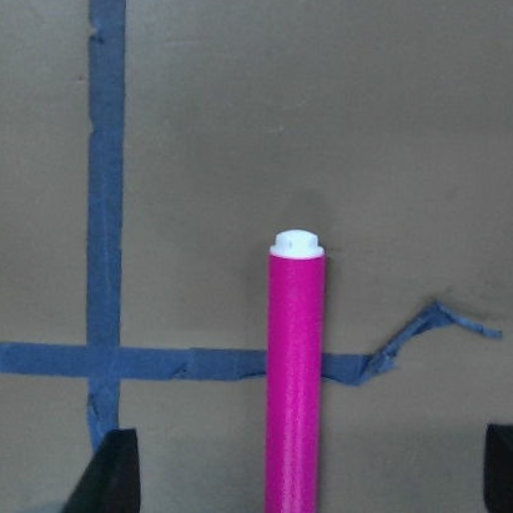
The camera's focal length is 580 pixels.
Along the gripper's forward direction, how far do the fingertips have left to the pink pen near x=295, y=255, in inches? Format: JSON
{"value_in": 0.2}
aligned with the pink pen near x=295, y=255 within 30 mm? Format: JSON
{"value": false}
